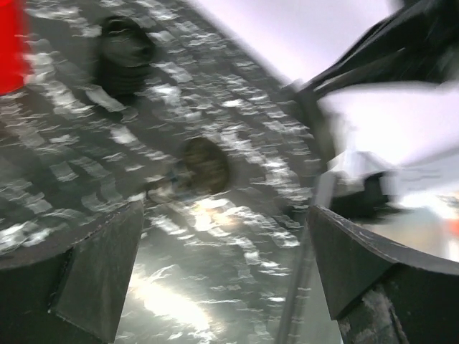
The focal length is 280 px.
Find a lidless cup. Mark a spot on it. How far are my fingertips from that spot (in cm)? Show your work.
Where the fingertips would meet: pixel (226, 211), depth: about 14.9 cm
Lidless cup: pixel (126, 48), depth: about 41.6 cm
Forward = object depth - fingertip depth = 41.6 - 14.9 = 26.7 cm
Right of the fingertips: about -15.4 cm
Down from the fingertips: about -20.9 cm
Straight-line distance = sqrt(forward^2 + right^2 + down^2) = sqrt(26.7^2 + (-15.4)^2 + (-20.9)^2) = 37.2 cm
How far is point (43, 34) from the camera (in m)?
0.424
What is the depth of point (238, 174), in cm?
52.3
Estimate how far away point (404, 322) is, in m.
0.070
